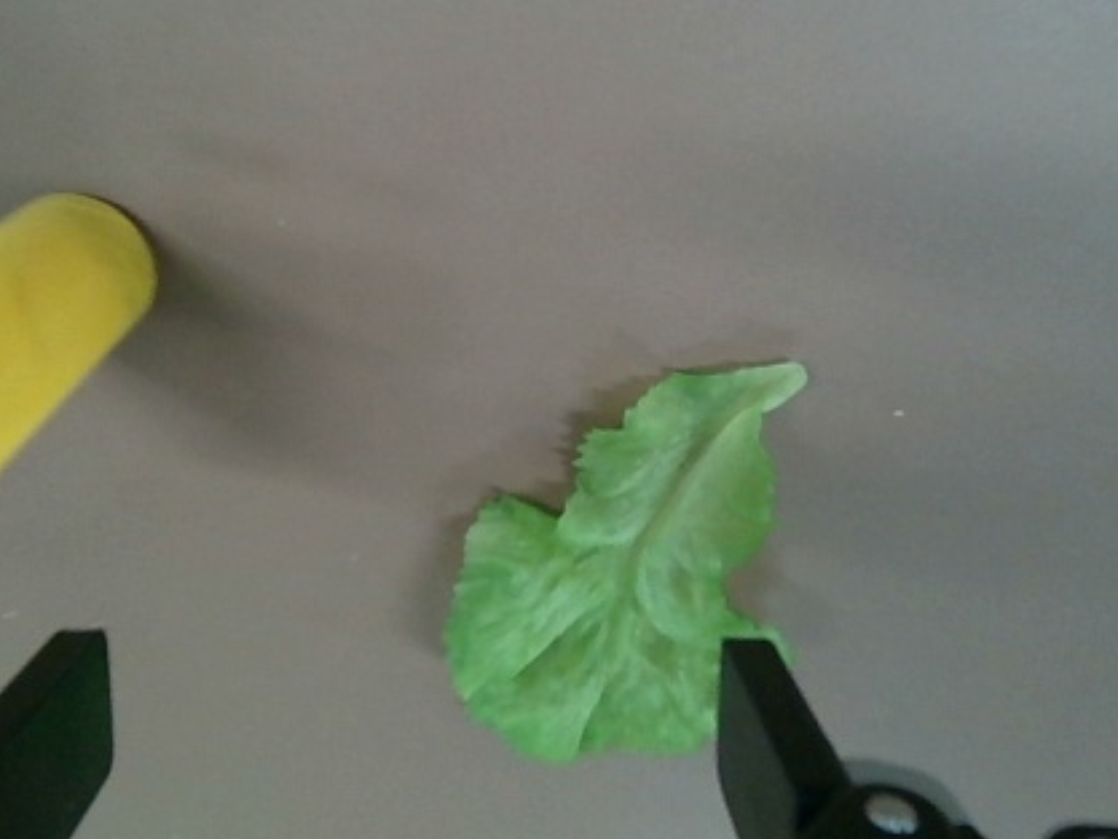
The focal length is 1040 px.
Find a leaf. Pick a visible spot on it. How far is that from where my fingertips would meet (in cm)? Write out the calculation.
Where the fingertips would meet: at (423, 660), depth ≈ 16.4 cm
Leaf: at (588, 615), depth ≈ 34.3 cm
Forward = object depth − fingertip depth = 34.3 − 16.4 = 17.9 cm
Right of the fingertips ≈ 4.3 cm
Down from the fingertips ≈ 5.0 cm
Distance = √(forward² + right² + down²) = √(17.9² + 4.3² + 5.0²) = 19.1 cm
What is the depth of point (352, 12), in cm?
28.4
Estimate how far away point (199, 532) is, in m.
0.353
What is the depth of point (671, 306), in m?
0.311
